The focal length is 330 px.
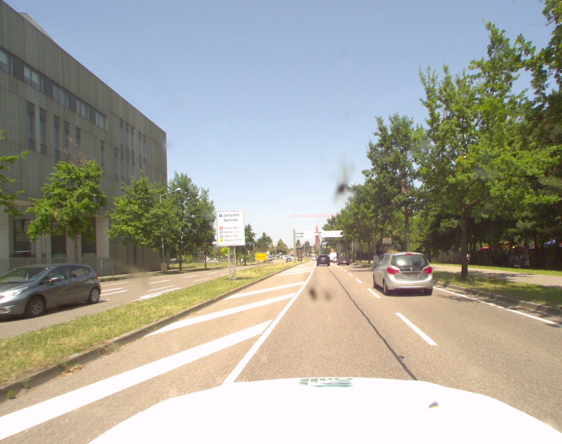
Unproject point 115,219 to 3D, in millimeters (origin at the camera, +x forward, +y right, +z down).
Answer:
(37043, -16849, -102)

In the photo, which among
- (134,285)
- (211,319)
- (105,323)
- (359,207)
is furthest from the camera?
(359,207)

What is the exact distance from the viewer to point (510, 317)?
6699 millimetres

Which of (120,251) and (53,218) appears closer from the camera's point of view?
(53,218)

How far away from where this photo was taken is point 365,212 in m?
33.4

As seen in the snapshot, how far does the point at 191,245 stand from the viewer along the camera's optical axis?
1913 inches

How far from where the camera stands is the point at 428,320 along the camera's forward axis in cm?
678

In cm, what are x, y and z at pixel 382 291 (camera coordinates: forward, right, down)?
(1263, 409, 272)

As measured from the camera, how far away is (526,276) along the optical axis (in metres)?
14.3

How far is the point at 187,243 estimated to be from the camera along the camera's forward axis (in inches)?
1953

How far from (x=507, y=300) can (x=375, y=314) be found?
4.66 metres

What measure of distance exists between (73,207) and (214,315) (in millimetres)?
22903

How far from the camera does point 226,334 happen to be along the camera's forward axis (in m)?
6.46

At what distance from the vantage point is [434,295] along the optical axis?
34.8 ft

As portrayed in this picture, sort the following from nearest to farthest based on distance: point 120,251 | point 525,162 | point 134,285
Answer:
1. point 525,162
2. point 134,285
3. point 120,251

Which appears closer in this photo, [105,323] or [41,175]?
[105,323]

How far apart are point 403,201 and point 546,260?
15323 millimetres

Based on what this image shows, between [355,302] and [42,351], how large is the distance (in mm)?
7395

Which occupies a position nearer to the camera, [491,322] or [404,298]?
[491,322]

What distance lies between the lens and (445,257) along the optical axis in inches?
1937

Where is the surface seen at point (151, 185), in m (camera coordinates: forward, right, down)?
(39.28, -14.00, -3.80)

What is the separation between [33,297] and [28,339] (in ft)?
18.3

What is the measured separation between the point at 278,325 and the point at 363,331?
6.13 feet
